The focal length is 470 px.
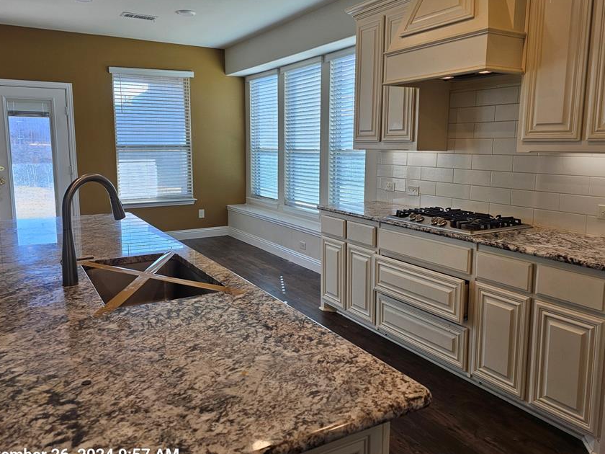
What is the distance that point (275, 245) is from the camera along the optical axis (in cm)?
605

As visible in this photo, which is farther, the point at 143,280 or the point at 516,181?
the point at 516,181

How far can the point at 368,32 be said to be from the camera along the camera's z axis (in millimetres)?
3621

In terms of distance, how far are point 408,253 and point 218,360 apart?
6.98 feet

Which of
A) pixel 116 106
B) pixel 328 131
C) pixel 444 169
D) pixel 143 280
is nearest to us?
pixel 143 280

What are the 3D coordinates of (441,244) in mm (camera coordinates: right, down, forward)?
(807, 102, 2747)

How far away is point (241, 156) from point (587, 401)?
5.84 metres

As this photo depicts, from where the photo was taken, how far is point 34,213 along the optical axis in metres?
5.83

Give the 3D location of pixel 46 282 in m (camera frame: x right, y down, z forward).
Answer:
(-0.89, 0.19, 1.66)

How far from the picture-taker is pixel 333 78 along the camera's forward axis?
4981 mm

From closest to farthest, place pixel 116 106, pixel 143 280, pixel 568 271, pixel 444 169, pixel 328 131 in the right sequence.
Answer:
pixel 143 280 < pixel 568 271 < pixel 444 169 < pixel 328 131 < pixel 116 106

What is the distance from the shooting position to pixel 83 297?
149cm

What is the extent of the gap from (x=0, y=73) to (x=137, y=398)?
19.4ft

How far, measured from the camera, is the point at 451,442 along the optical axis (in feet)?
7.43

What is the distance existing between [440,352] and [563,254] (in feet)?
3.40

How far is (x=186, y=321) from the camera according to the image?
1.29 m

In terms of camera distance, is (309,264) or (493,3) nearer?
(493,3)

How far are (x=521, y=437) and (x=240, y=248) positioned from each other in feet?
14.9

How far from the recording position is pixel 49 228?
8.86 ft

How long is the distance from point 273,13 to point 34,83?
3.02m

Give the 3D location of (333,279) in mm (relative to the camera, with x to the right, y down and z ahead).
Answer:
(247, 419, 3806)

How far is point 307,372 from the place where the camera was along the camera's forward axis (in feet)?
3.29
